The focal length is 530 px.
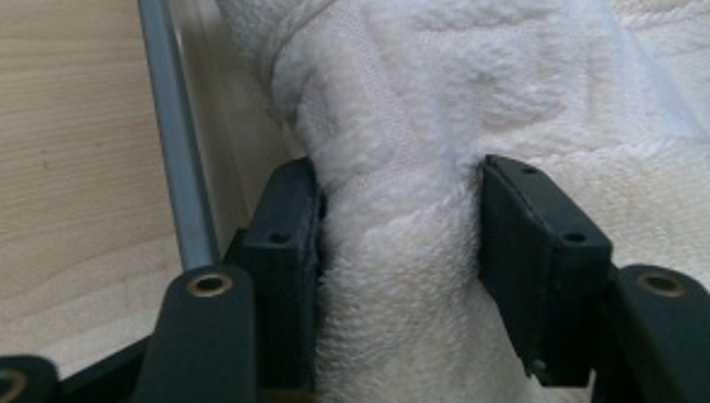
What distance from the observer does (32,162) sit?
0.602ft

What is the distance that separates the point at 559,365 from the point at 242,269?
0.048 metres

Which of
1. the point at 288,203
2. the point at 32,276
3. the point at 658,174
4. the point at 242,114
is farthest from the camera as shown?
the point at 242,114

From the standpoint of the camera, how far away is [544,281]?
0.075 m

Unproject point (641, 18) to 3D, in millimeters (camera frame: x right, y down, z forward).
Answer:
(78, -50, 140)

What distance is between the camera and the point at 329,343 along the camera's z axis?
8.9 centimetres

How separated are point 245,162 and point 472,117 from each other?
109 mm

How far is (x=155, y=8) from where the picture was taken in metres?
0.097

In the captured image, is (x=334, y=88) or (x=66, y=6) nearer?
(x=334, y=88)

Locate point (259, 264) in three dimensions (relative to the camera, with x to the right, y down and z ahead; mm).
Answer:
(-13, 9, 73)

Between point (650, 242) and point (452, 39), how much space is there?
0.060 metres

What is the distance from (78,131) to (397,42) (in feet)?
0.481

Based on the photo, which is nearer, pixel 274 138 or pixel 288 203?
pixel 288 203

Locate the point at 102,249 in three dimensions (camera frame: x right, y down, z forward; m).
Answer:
(-0.083, 0.016, 0.173)

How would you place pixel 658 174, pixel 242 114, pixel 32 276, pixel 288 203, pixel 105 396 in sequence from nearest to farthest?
pixel 105 396, pixel 288 203, pixel 658 174, pixel 32 276, pixel 242 114

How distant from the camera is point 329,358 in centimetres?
8.9

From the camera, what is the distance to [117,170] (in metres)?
0.185

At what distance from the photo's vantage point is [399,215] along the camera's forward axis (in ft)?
0.291

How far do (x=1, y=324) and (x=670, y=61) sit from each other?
0.209 m

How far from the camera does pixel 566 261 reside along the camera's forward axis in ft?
0.238

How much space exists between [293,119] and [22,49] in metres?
0.164

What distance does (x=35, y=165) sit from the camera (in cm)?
18.3

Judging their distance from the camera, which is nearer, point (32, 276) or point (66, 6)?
point (32, 276)
